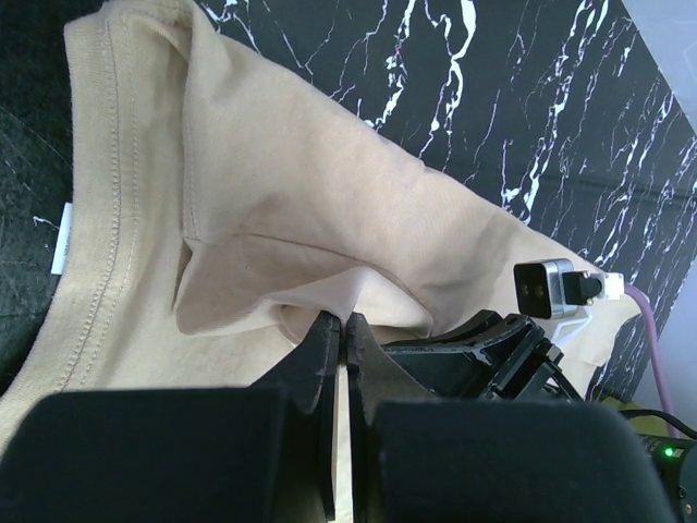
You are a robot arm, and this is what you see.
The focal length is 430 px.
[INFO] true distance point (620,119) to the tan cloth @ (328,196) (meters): 0.36
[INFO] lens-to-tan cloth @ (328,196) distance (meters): 0.23
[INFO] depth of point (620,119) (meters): 0.42
